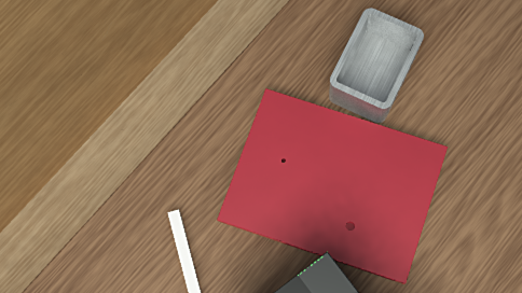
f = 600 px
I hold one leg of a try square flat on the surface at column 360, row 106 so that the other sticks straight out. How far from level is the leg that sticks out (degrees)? 0
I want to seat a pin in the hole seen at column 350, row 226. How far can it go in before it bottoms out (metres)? 0.007
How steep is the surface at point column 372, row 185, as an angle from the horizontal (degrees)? 0
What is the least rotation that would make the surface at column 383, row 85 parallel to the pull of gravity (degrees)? 90
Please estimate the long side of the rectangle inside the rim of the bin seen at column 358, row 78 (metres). 0.072
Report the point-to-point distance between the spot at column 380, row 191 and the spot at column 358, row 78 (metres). 0.111
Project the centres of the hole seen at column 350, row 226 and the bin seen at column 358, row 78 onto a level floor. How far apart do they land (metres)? 0.148
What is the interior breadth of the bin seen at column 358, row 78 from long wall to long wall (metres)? 0.048
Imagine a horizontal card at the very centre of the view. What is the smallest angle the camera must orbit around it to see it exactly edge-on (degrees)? 74
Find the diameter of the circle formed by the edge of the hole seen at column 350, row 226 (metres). 0.008
